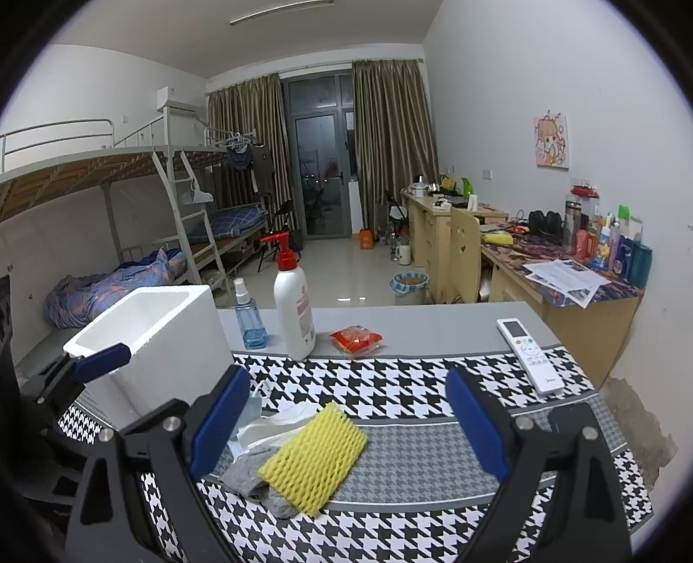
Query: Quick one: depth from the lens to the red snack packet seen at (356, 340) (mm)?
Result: About 412 mm
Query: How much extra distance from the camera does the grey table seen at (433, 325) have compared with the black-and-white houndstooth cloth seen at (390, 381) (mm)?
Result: About 116 mm
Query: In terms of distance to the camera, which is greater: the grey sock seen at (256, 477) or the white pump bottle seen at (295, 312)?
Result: The white pump bottle
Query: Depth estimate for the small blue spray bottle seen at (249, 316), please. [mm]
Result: About 428 mm
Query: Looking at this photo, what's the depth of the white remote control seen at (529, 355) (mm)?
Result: About 333 mm
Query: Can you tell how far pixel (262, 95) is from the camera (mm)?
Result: About 2947 mm
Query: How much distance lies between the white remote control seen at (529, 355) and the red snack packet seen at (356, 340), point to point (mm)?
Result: About 280 mm
